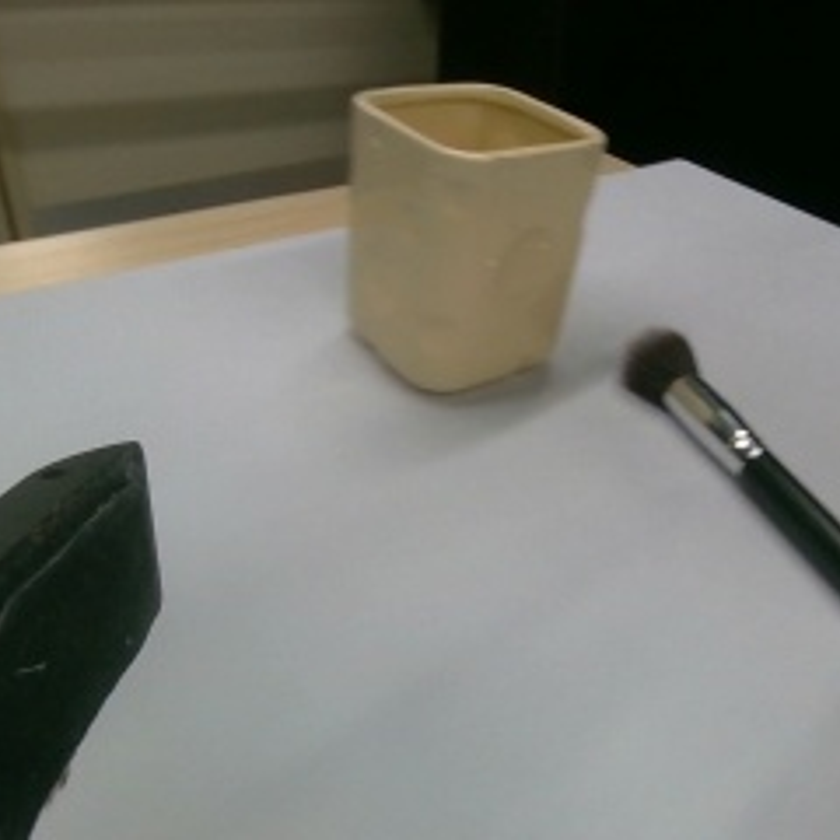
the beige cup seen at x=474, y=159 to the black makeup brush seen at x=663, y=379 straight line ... 0.134 m
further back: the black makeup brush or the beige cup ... the black makeup brush
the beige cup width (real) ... 0.094 m
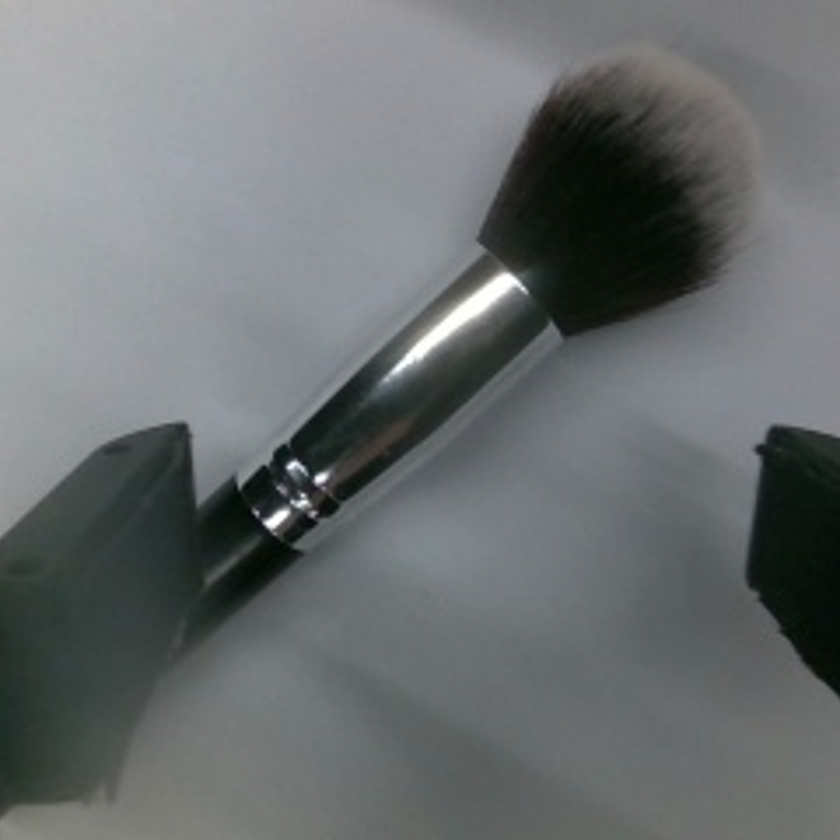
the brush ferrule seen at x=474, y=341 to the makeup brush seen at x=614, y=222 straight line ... 0.024 m
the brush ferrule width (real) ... 0.016 m
